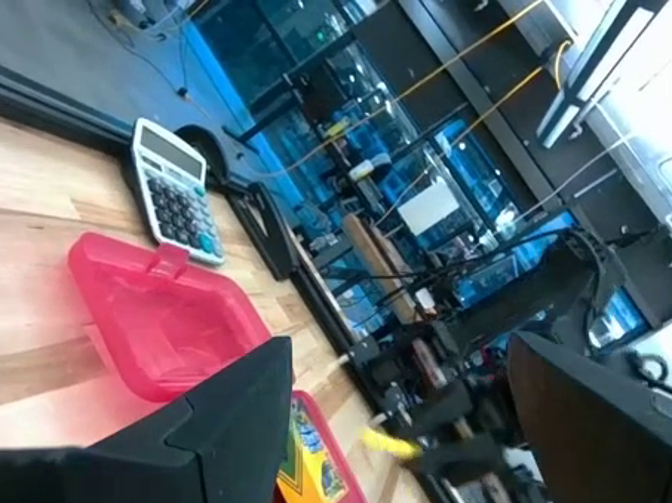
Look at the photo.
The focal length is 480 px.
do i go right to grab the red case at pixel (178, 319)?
No
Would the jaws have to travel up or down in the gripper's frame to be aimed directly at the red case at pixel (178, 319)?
down
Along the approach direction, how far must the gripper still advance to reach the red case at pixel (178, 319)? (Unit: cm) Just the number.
28.5
